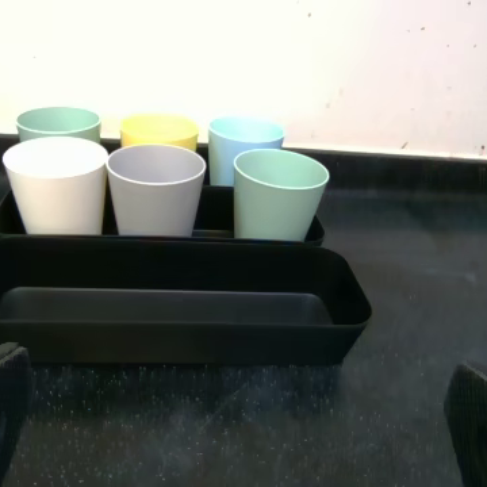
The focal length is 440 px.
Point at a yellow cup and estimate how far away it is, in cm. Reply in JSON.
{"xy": [149, 123], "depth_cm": 46.9}
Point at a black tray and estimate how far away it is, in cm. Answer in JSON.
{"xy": [98, 299], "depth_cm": 34.0}
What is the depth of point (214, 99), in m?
0.514
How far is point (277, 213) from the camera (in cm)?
35.0
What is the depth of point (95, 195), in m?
0.337
